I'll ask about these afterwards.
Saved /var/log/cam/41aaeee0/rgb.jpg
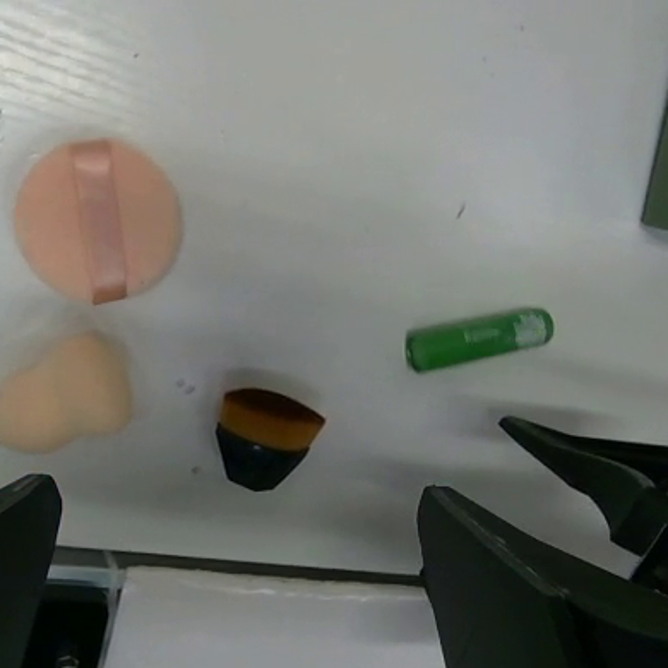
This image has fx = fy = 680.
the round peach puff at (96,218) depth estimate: 241 millimetres
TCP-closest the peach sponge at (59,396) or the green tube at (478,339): The peach sponge
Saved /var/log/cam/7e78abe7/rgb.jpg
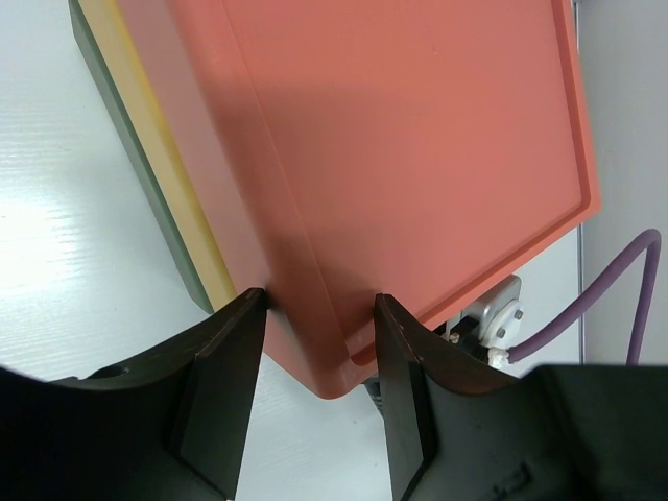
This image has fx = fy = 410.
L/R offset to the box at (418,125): Right 36 millimetres
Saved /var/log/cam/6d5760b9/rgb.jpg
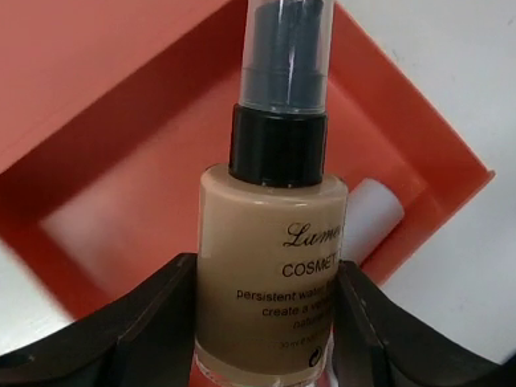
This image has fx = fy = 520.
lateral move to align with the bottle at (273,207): Right 4 millimetres
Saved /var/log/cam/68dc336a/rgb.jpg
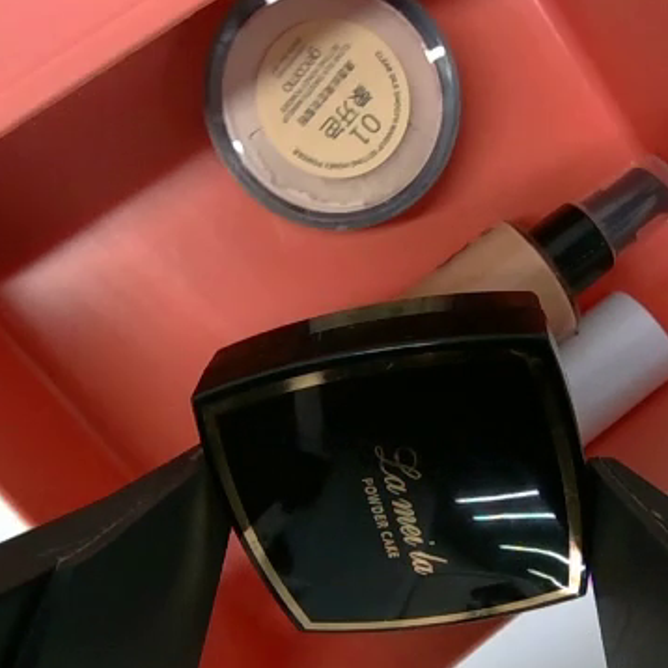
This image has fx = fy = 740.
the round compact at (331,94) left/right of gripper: Left
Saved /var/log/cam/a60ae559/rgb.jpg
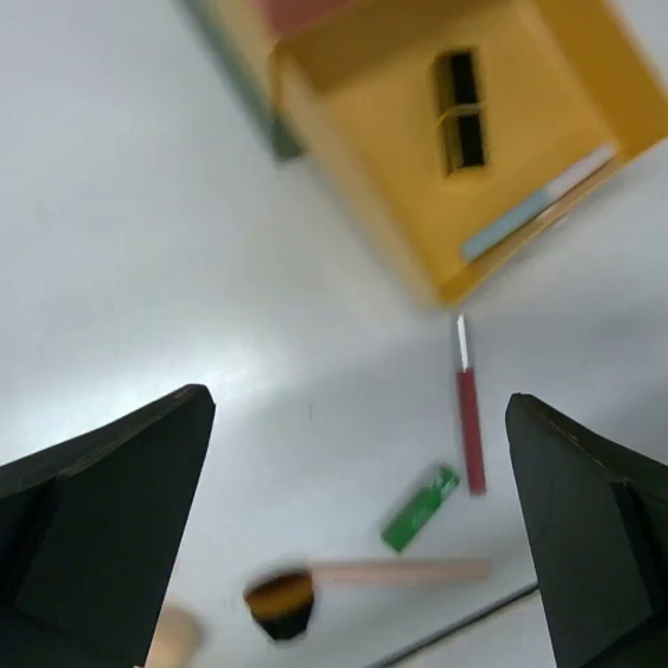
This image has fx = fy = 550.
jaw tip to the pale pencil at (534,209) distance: 243 millimetres
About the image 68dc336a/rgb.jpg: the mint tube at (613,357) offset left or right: Right 53 millimetres
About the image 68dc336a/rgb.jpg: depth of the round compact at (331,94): 178 millimetres
